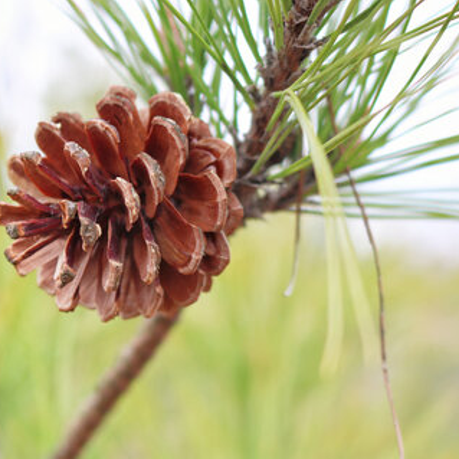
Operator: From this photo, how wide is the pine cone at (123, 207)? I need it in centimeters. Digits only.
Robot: 6.2
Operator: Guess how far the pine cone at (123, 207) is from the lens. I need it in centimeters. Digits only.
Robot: 24.0
